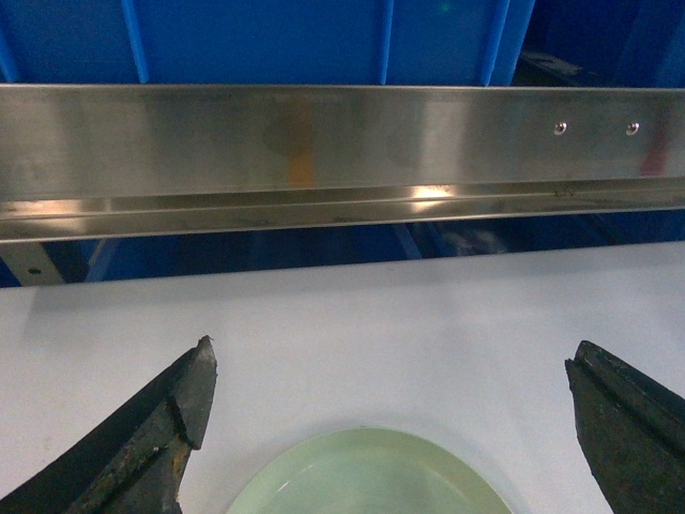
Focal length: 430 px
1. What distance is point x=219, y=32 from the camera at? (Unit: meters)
Roughly 0.226 metres from the viewpoint.
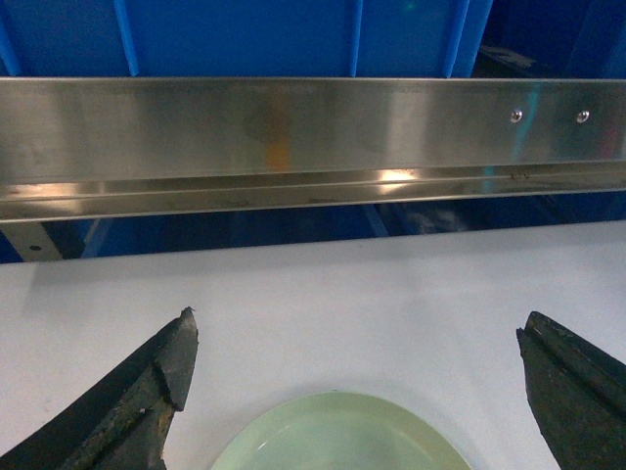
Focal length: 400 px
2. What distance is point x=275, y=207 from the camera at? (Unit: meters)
Roughly 0.308 metres from the viewpoint.
